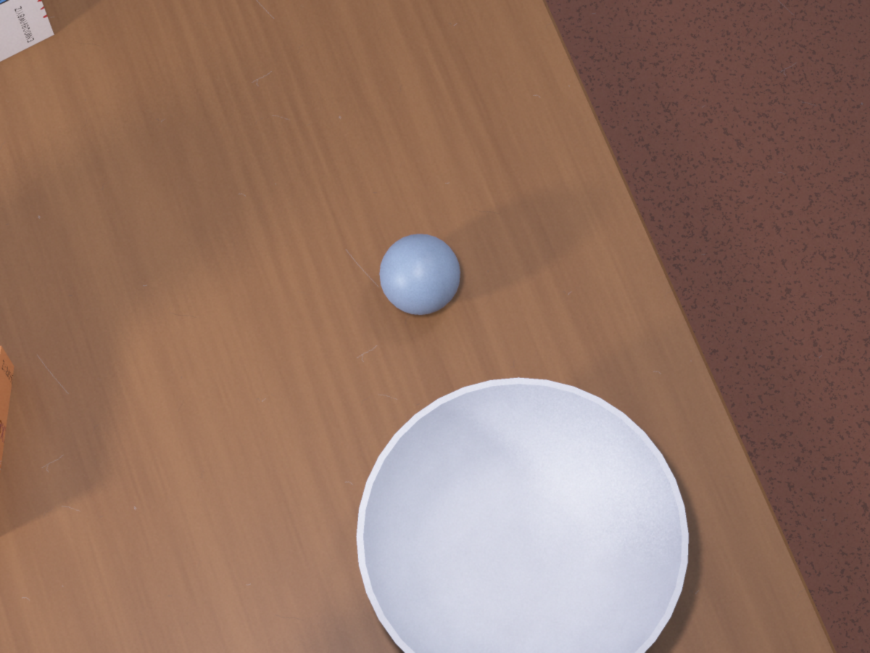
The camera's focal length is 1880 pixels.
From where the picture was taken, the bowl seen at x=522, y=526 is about 0.904 m away.
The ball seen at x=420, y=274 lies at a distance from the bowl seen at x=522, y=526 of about 0.131 m.
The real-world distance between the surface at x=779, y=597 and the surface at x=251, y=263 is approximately 0.308 m.
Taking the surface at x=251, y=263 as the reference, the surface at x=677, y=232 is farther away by 0.927 m.
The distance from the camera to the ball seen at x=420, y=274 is 0.910 m.
